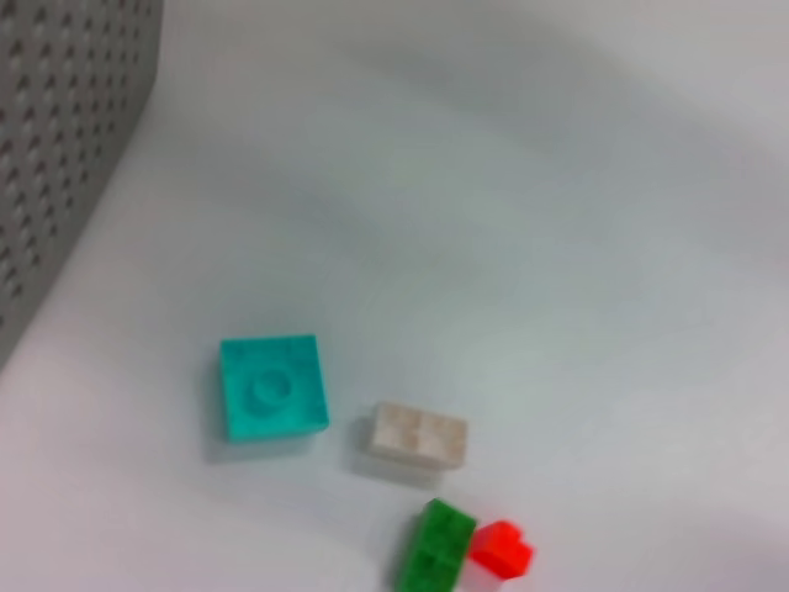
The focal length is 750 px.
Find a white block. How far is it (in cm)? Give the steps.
Location: (414, 437)
Opposite edges: (373, 427), (465, 448)
Size in the image = √((465 - 373)² + (448 - 427)²) = 94 px
Physical size ≈ 3.1 cm
Distance from the camera = focal length × physical size / size in the image = 750 × 3.1 / 94 = 24.7 cm
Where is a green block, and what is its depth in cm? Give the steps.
Location: (439, 545)
Opposite edges: (412, 543), (463, 560)
Size in the image = √((463 - 412)² + (560 - 543)²) = 54 px
Physical size ≈ 1.6 cm
Distance from the camera = focal length × physical size / size in the image = 750 × 1.6 / 54 = 22.2 cm
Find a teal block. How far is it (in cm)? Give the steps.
Location: (273, 382)
Opposite edges: (269, 338), (279, 437)
Size in the image = √((279 - 269)² + (437 - 338)²) = 100 px
Physical size ≈ 3.2 cm
Distance from the camera = focal length × physical size / size in the image = 750 × 3.2 / 100 = 24.0 cm
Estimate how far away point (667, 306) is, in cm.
31.1
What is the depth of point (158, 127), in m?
0.275
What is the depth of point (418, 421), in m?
0.247
